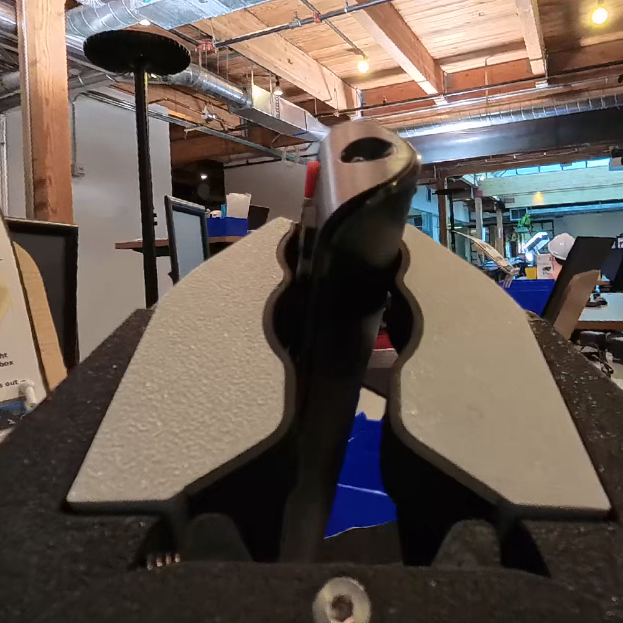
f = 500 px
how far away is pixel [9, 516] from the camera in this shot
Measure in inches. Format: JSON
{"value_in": 2.6}

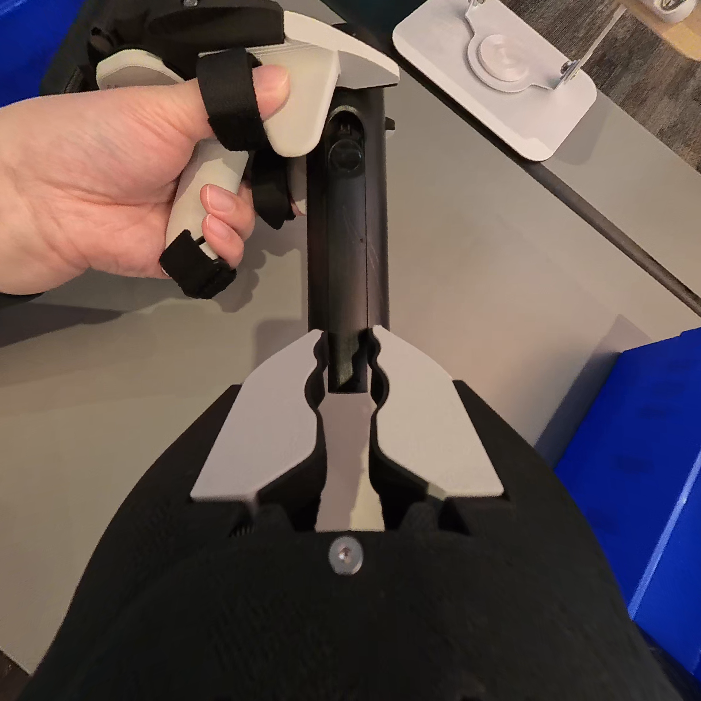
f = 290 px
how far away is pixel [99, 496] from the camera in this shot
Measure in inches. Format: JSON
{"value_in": 8.2}

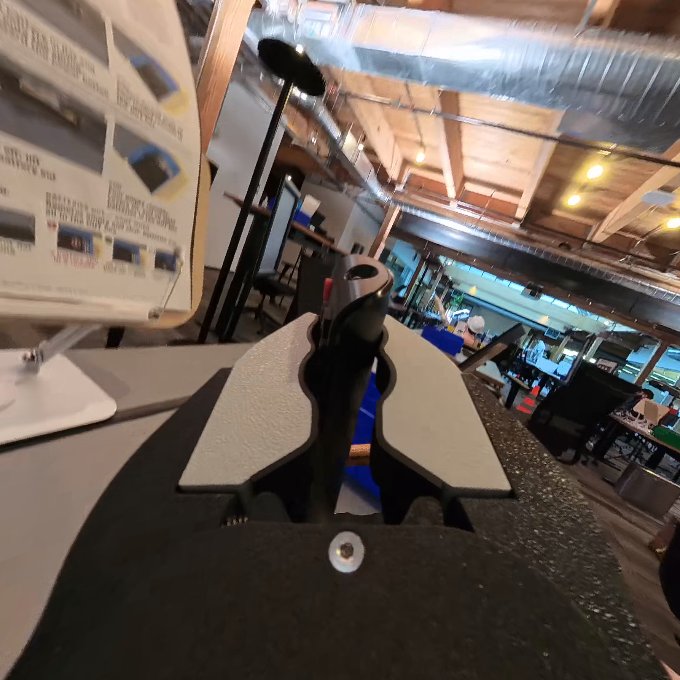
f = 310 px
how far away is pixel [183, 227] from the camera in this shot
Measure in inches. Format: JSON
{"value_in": 14.6}

